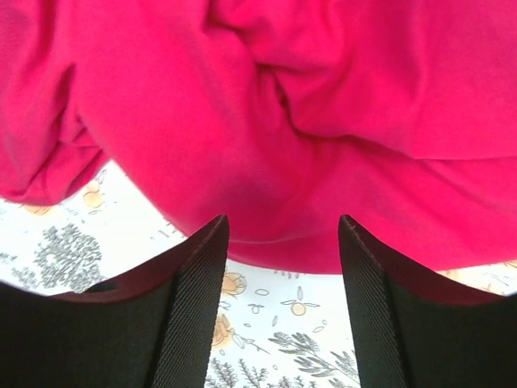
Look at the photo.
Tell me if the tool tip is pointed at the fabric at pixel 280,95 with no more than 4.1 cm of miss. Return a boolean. true
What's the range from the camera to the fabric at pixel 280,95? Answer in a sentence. Its depth is about 17.6 cm.
